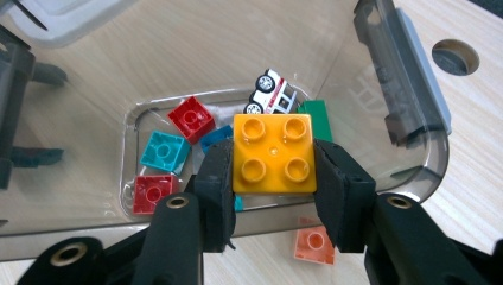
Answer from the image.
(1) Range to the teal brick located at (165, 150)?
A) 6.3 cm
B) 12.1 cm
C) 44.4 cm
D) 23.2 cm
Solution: D
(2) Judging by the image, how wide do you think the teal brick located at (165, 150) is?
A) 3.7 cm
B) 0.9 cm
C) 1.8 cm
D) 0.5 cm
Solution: A
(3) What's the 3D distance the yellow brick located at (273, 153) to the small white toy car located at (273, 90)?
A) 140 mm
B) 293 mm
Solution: A
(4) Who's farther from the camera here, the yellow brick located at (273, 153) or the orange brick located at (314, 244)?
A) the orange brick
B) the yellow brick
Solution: A
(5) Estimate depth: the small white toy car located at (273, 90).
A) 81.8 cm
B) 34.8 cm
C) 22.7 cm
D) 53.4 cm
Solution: C
